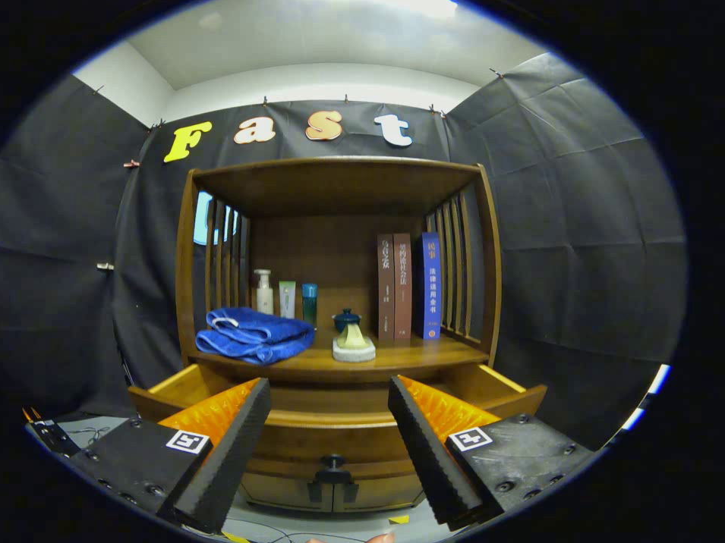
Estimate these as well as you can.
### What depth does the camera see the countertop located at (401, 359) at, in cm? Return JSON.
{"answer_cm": 40.4}

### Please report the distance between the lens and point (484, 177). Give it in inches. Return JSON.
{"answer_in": 15.6}

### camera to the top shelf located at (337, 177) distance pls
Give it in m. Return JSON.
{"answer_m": 0.442}

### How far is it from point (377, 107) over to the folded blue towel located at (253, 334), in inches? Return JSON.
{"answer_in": 62.2}

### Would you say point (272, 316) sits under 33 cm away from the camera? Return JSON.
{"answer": false}

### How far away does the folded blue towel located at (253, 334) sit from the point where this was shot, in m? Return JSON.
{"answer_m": 0.388}

